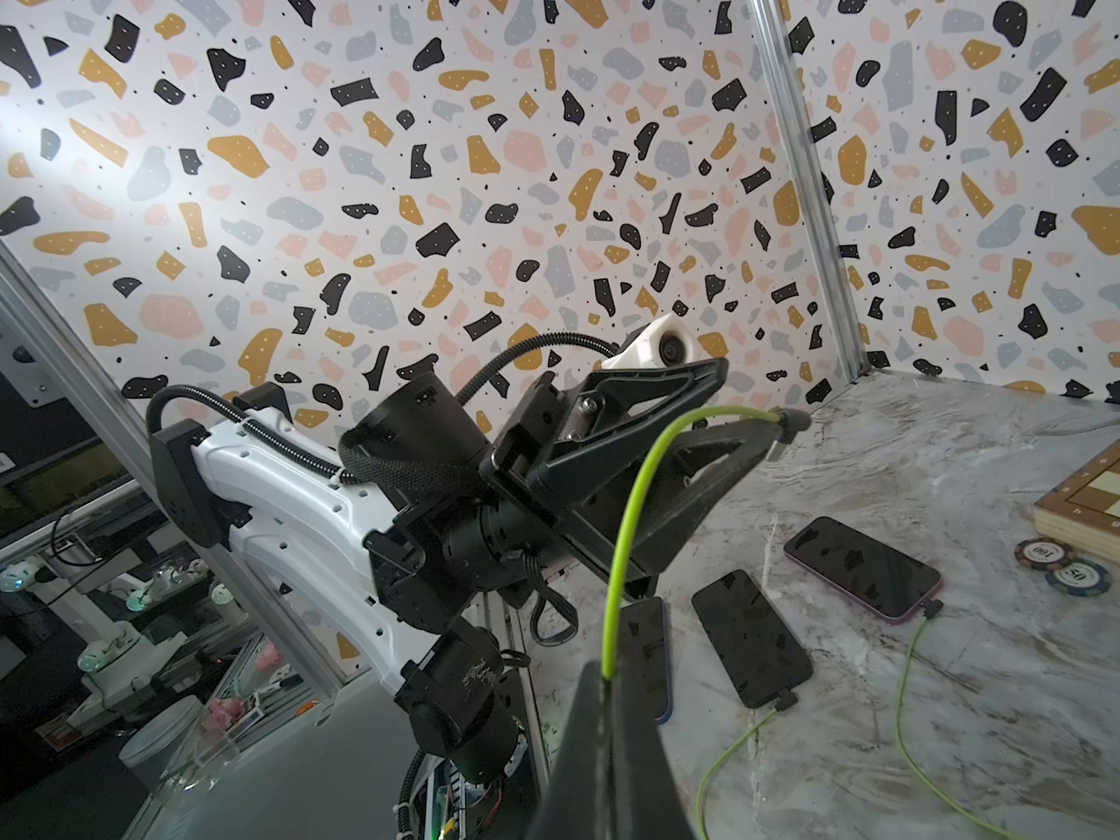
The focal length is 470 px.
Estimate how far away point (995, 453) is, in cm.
54.4
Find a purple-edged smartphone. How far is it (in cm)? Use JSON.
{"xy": [879, 575], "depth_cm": 46.4}
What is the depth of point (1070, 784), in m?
0.291
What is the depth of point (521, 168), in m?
0.687
